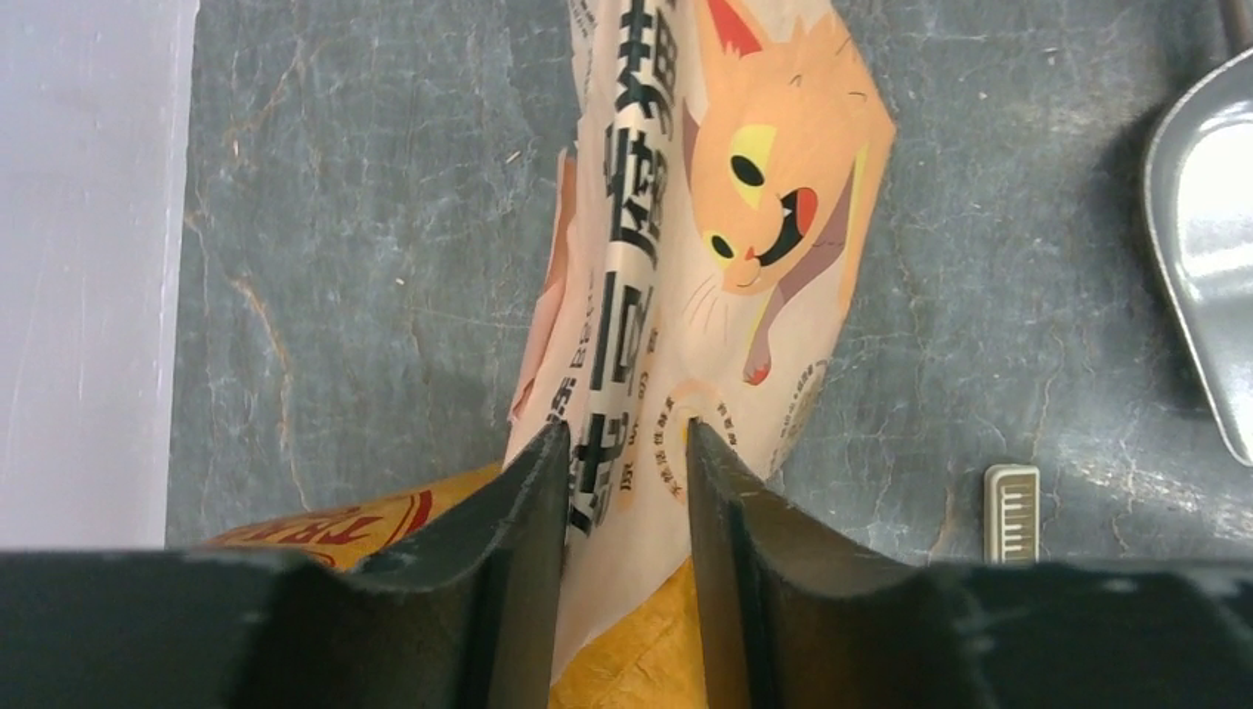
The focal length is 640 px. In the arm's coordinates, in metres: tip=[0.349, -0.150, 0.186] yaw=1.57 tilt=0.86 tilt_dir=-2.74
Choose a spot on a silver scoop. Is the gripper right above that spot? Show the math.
Silver scoop: pixel (1199, 161)
Spot straight below the gripper: (629, 435)
Offset right in the image ≈ 0.154 m
Offset up in the image ≈ 0.082 m
Image right, in the arm's axes = (cos(yaw), sin(yaw)) = (cos(1.57), sin(1.57)) = (0.001, 1.000)
Image up, in the arm's axes = (-sin(yaw), cos(yaw)) = (-1.000, 0.001)
Move = offset right × image right + offset up × image up = 0.154 × (0.001, 1.000) + 0.082 × (-1.000, 0.001) = (-0.082, 0.154) m
New position = tip + move = (0.349, -0.150) + (-0.082, 0.154) = (0.267, 0.004) m
Length of the move = √((-0.082)² + 0.154²) = 0.174 m
Lined up (within 0.02 m)? 0.174 ≥ 0.02, so no
